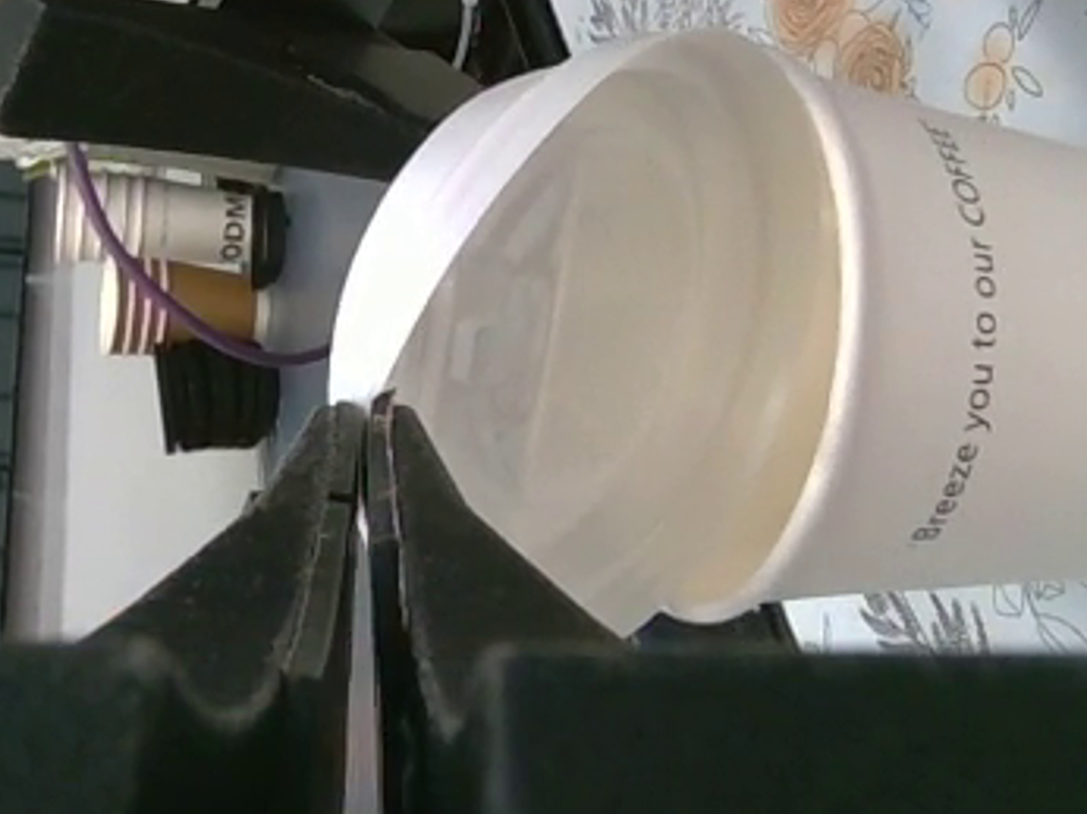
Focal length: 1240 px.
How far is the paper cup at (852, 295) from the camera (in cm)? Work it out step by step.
Actual size ≈ 6.9 cm
Edges: (829, 79), (884, 588)
Size in pixels = √((884 - 829)² + (588 - 79)²) = 512 px
Distance = focal length · actual size / size in pixels = 1240 · 6.9 / 512 = 16.7 cm
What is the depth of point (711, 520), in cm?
16.1
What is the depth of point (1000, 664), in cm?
3.4
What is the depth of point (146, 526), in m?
2.59
